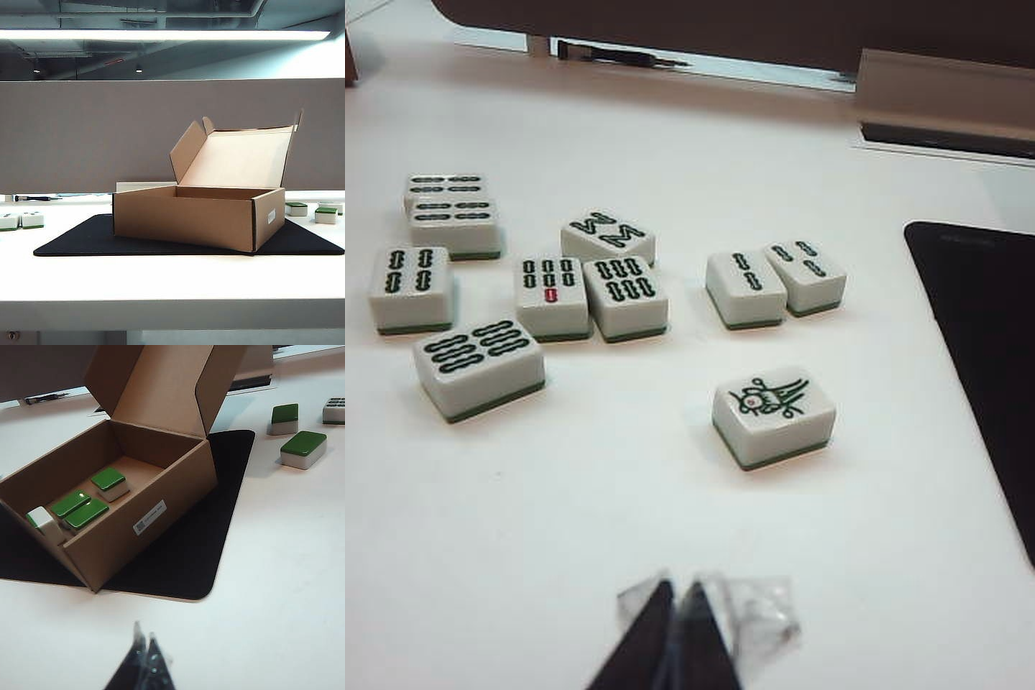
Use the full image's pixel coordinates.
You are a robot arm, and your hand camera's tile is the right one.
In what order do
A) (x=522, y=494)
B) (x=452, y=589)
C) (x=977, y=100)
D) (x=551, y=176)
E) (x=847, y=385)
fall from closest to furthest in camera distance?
1. (x=452, y=589)
2. (x=522, y=494)
3. (x=847, y=385)
4. (x=551, y=176)
5. (x=977, y=100)

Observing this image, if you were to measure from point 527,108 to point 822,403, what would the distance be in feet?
1.391

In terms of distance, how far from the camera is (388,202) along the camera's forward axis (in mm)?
423

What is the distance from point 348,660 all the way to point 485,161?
1.183 feet

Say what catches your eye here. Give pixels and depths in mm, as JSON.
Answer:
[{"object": "bird-marked tile", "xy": [772, 414], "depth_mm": 262}]

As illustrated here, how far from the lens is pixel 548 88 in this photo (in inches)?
24.27

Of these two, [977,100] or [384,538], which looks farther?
[977,100]

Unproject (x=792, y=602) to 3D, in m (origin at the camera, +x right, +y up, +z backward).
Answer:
(0.035, -0.088, -0.222)

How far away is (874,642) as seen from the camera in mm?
212

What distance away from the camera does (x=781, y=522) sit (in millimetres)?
248

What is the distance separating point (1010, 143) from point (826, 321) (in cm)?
39.2

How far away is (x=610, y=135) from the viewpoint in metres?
0.539

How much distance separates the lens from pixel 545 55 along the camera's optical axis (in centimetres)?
69.2

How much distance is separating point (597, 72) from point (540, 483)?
1.713ft

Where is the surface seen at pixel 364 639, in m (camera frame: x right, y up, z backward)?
(-0.098, -0.089, -0.206)

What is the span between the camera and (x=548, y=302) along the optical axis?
31.2cm

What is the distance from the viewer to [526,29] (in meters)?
0.674

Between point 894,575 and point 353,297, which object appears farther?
point 353,297
